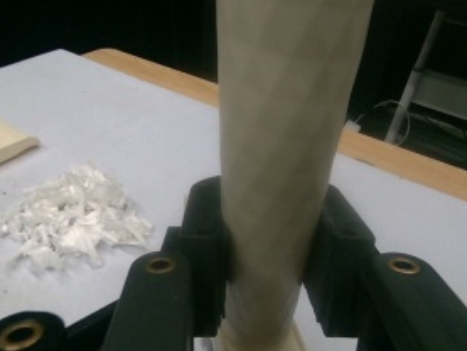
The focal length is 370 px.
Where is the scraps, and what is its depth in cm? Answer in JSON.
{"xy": [73, 218], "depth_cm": 32.2}
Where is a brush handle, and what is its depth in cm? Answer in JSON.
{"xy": [280, 139], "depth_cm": 6.6}
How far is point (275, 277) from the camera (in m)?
0.09
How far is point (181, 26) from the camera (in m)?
1.47
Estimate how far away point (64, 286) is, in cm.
27.6
